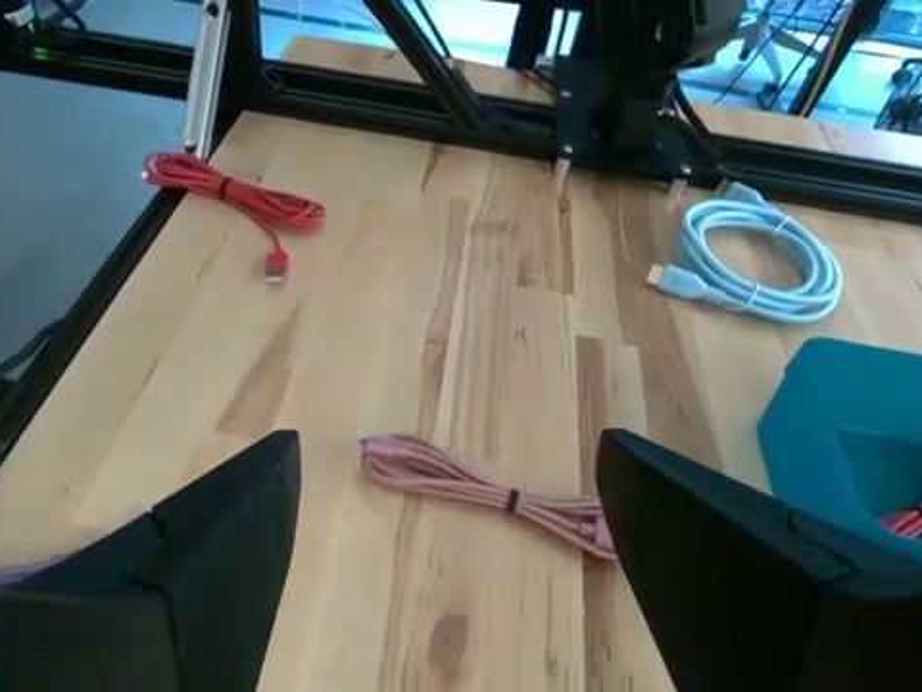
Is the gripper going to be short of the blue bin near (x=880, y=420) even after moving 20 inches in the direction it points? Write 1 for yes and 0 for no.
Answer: 0
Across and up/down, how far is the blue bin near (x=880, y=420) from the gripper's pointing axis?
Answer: Shift 28.7 centimetres to the right and 12.0 centimetres down.
